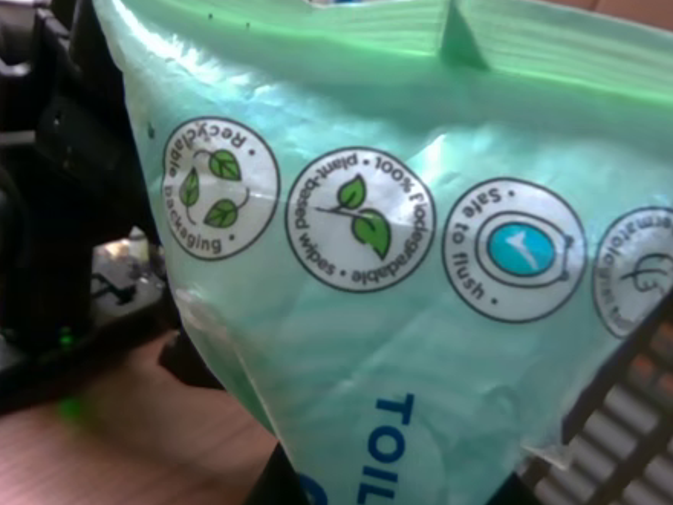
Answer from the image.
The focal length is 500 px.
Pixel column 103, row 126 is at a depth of 24.4 centimetres.
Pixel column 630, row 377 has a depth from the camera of 24.9 centimetres.
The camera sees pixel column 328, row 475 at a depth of 6.4 centimetres.
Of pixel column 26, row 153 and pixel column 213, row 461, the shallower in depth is pixel column 26, row 153.
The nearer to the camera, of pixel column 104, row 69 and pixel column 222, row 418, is pixel column 104, row 69.
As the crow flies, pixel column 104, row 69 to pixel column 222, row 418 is 25.9 centimetres.
